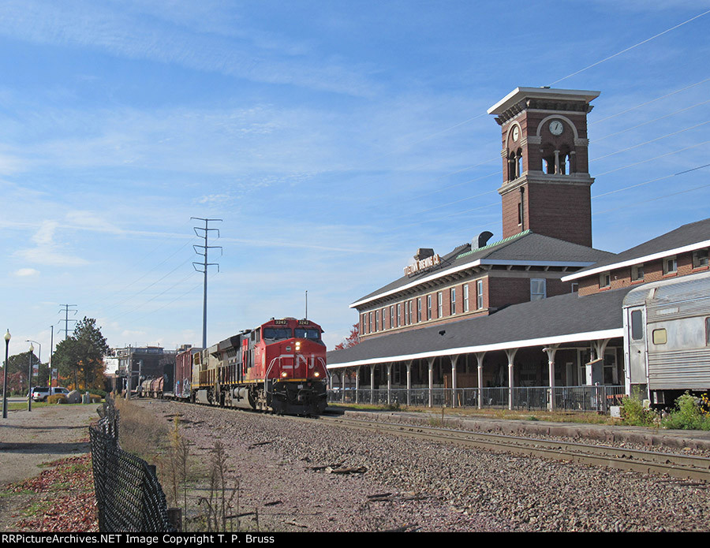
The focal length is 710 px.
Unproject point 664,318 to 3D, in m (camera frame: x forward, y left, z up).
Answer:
(20.19, -8.86, -1.26)

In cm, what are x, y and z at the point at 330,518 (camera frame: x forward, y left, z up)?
(859, 29, -298)

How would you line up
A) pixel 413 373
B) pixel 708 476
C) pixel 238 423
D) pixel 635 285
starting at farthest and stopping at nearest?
pixel 413 373 > pixel 635 285 > pixel 238 423 > pixel 708 476

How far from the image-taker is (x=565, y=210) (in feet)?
177

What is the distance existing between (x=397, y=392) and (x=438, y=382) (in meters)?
8.52

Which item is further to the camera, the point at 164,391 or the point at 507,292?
the point at 164,391

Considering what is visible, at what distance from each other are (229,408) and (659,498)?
31.4 m

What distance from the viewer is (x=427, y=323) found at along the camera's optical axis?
168ft

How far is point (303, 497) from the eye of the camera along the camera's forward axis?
10094 mm

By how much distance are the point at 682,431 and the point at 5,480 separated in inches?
604

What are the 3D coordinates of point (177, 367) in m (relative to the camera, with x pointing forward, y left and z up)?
(56.91, 14.28, -7.57)

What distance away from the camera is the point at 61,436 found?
23.2 m

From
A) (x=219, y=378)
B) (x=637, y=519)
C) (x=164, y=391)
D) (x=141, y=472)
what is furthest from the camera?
(x=164, y=391)

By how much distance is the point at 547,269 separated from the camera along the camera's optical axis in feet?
142

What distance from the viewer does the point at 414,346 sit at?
42.5m

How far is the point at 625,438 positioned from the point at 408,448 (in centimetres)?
545

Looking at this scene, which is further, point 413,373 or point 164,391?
point 164,391

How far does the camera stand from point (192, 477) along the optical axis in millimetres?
12328

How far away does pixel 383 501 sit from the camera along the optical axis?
31.5ft

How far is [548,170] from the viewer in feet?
187

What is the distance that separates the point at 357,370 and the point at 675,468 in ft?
135

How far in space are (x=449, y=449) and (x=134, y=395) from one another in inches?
2725

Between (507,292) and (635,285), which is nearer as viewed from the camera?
(635,285)
